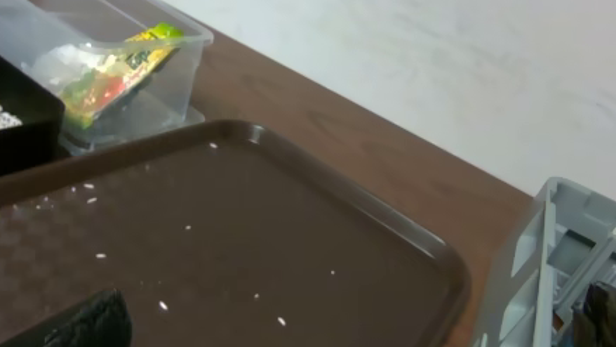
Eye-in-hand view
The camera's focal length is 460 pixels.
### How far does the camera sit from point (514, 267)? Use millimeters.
Close to 327 mm.

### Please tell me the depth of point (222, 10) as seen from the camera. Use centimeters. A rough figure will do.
About 75 cm.

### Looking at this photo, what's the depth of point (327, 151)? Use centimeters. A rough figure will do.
About 52 cm.

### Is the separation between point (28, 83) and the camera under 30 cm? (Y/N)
N

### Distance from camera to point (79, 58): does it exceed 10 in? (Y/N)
Y

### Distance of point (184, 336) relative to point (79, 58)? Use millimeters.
roughly 225 mm

